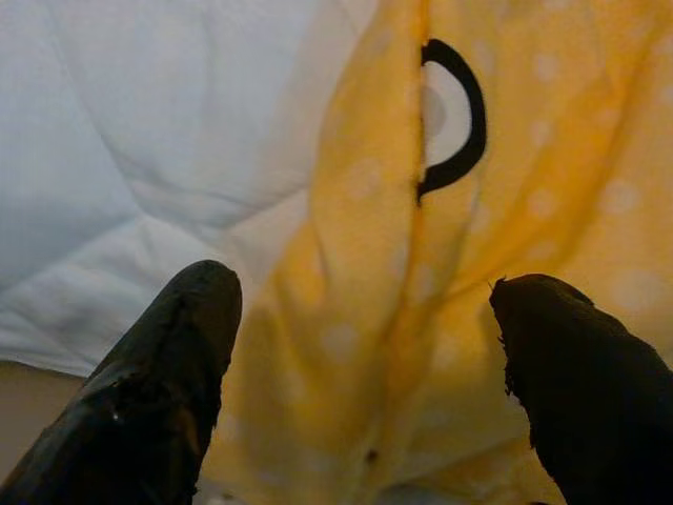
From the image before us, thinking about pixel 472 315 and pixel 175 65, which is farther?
pixel 175 65

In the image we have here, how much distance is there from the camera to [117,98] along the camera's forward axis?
15.1 cm

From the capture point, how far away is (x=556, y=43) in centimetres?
13.3

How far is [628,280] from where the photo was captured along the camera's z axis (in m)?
0.12

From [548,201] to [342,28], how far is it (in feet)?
0.32

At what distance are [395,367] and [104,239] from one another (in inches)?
4.30

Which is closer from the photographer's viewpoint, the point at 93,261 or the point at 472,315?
the point at 472,315

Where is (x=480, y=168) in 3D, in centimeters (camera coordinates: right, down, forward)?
(4.2, -2.4, 12.3)

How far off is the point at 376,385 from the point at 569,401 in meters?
0.06

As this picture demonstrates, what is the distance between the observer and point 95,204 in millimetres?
149

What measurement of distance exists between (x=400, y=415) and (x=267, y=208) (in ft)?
0.26

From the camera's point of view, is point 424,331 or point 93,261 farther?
point 93,261

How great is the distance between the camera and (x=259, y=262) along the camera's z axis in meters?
0.15

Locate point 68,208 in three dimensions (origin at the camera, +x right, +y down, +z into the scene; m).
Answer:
(-0.093, -0.015, 0.149)

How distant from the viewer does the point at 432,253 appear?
12.0 cm

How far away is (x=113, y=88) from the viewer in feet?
0.50

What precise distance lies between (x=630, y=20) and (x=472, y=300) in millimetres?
101

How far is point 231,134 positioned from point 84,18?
0.07m

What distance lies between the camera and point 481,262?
125 mm

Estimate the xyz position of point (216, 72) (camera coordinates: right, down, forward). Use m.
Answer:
(-0.043, -0.065, 0.154)

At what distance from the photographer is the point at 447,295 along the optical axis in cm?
12.2
